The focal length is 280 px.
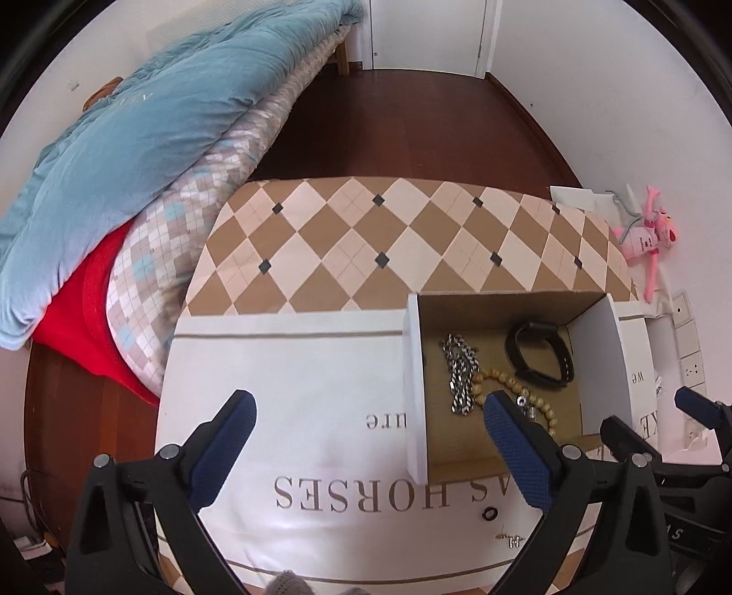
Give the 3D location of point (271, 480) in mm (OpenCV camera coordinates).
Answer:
(-80, 141, 193)

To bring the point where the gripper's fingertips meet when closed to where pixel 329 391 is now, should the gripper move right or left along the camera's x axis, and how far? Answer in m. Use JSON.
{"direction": "left", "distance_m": 0.032}

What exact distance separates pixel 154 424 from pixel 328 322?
0.786 meters

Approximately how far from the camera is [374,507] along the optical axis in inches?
7.23

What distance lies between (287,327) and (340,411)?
0.294ft

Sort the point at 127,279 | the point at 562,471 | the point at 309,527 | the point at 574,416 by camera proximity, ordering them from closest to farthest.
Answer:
1. the point at 562,471
2. the point at 309,527
3. the point at 574,416
4. the point at 127,279

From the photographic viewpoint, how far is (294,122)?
46.34 inches

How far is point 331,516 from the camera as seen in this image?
0.181 metres

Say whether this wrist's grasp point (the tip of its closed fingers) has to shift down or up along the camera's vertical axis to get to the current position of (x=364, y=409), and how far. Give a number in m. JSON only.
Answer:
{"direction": "down", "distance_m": 0.045}

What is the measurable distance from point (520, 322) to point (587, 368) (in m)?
0.087

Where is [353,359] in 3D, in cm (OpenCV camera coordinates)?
(-1.2, 4.1, 23.5)

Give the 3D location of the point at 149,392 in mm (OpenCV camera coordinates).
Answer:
(-332, 123, 319)

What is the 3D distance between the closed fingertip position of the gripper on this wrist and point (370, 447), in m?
0.104

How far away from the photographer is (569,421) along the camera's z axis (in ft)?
0.651

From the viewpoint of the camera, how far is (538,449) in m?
0.067

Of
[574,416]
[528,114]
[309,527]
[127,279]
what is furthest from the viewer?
[528,114]

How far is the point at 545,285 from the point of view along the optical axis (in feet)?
0.843

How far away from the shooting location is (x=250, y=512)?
0.590 feet

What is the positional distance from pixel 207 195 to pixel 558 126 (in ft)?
4.782

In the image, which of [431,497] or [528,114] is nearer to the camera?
[431,497]

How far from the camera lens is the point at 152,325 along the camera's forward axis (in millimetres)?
258

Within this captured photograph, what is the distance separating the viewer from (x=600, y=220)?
29.8 centimetres

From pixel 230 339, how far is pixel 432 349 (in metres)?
0.187

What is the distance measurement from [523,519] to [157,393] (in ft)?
1.477

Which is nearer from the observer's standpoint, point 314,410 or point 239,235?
point 314,410

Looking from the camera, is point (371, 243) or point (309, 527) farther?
point (371, 243)

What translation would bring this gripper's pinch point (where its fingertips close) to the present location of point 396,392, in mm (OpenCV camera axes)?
(24, 31, 92)
